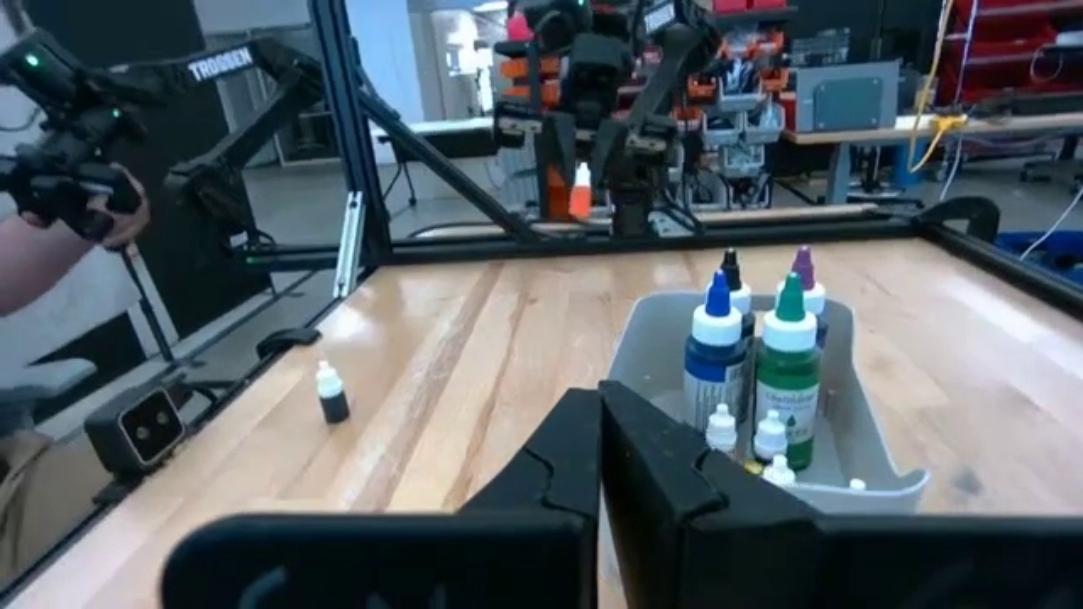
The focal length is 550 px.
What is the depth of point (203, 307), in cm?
271.2
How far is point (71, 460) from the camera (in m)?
0.404
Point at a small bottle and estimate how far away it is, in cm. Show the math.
Position in the image: (329, 381)
Edge pixels: (322, 360), (339, 422)
Apparent size = √((339 - 322)² + (422 - 360)²) = 64 px
True size ≈ 5.0 cm
Depth = focal length × true size / apparent size = 550 × 5.0 / 64 = 43.0 cm
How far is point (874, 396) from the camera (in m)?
0.393
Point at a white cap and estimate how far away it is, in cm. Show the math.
Position in the image: (769, 442)
Edge pixels: (769, 410), (769, 457)
Apparent size = 457 - 410 = 47 px
True size ≈ 2.6 cm
Depth = focal length × true size / apparent size = 550 × 2.6 / 47 = 30.4 cm
